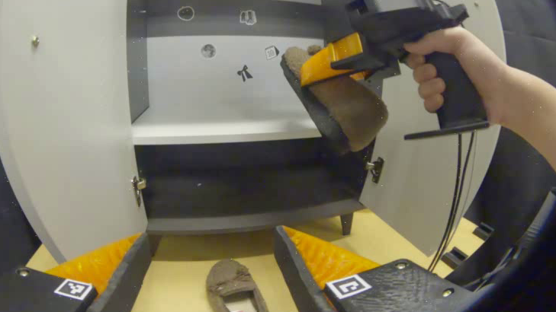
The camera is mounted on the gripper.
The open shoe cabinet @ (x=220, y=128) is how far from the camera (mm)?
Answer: 411
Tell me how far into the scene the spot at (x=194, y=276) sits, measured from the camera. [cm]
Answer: 45.6
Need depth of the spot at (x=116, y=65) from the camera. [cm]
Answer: 24.1
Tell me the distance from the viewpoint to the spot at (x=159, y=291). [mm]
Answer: 393
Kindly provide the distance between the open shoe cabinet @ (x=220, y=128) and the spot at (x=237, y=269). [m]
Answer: 0.313
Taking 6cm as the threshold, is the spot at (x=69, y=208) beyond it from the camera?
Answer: Yes
